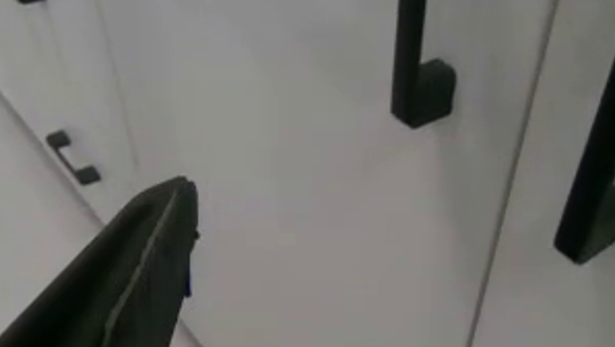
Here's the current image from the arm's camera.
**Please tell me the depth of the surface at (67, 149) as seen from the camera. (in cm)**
89.2 cm

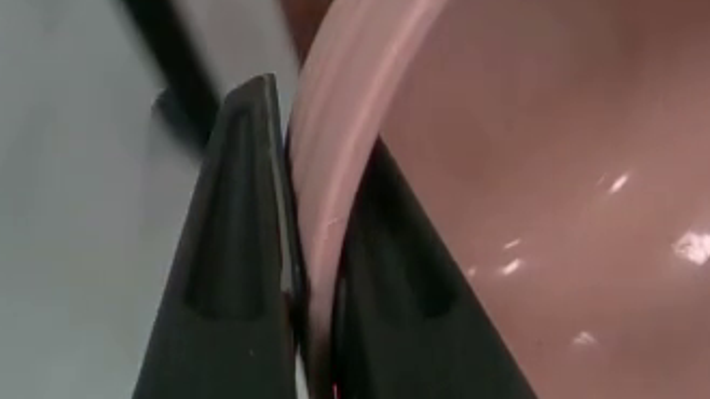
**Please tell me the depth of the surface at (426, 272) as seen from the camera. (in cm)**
8.2 cm

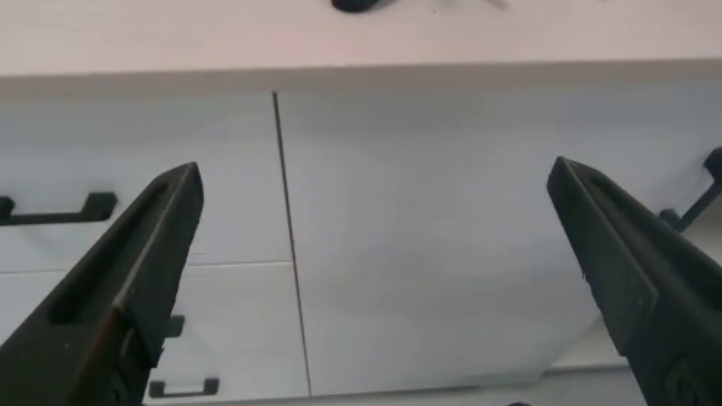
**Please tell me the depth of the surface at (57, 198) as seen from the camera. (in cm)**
35.3 cm

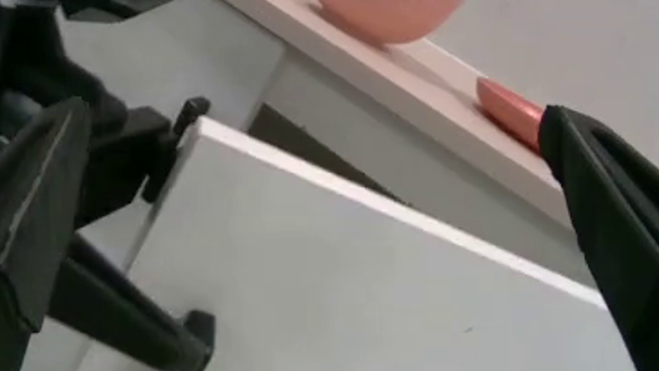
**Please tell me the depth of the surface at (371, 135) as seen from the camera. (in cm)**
43.5 cm

